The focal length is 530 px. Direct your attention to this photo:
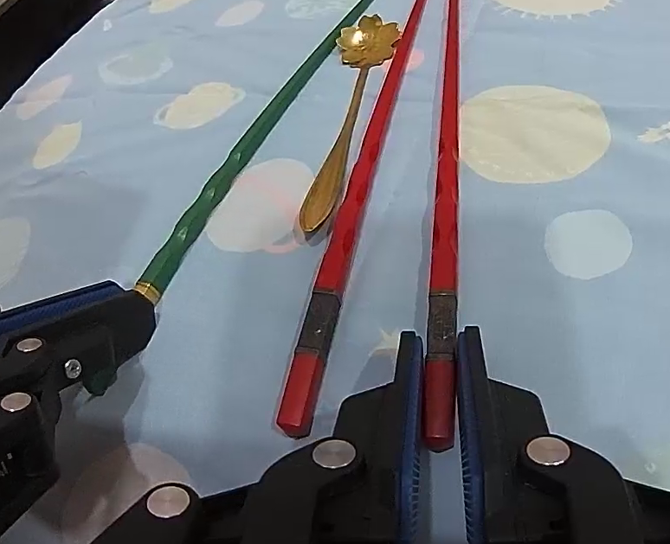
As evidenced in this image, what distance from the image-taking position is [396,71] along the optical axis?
20.0 centimetres

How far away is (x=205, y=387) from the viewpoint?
14.5 centimetres

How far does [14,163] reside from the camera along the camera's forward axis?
0.265 meters

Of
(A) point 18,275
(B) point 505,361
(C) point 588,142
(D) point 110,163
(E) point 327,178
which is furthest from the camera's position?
(D) point 110,163

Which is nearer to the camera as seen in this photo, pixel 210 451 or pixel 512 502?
pixel 512 502

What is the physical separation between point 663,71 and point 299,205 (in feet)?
0.473

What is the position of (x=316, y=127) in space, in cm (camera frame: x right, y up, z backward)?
(-0.8, 5.4, -19.9)

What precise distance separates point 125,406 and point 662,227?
16.5 cm

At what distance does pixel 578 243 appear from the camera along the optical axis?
0.447 feet

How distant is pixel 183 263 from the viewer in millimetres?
176

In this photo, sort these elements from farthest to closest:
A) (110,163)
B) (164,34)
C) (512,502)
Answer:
(164,34) → (110,163) → (512,502)

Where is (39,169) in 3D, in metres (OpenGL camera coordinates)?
(-0.159, 0.048, -0.250)

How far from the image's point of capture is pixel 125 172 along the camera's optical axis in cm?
22.0

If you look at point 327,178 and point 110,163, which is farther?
point 110,163

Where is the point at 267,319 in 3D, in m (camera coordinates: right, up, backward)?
(-0.019, -0.014, -0.153)

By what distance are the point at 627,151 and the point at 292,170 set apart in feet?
0.374

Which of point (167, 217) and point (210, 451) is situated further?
point (167, 217)

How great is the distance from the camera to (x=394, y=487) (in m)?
0.078

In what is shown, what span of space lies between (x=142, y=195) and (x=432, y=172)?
0.382 ft

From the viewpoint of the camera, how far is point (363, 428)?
93mm

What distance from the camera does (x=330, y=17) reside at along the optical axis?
0.252 meters

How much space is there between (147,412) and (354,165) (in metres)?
0.103

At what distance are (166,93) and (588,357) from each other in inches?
8.90
